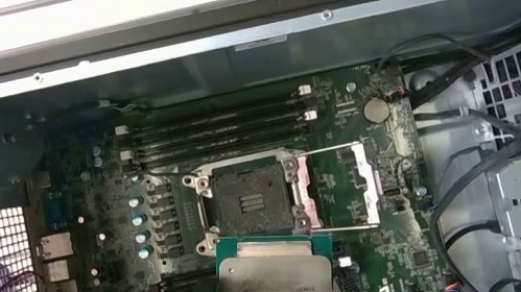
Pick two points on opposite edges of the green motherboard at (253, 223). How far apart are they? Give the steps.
Real size ≈ 28.5 cm
Opposite edges: (73, 250), (431, 197)
Apparent size = √((431 − 73)² + (250 − 197)²) = 362 px
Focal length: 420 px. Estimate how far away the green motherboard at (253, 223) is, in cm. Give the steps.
Distance = focal length × real size ÷ apparent size = 420 × 28.5 ÷ 362 = 33.1 cm
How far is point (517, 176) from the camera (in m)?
0.250
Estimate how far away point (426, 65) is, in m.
0.352
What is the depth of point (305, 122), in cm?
33.1
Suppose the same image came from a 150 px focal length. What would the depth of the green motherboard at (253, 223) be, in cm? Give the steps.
Distance = focal length × real size ÷ apparent size = 150 × 28.5 ÷ 362 = 11.8 cm
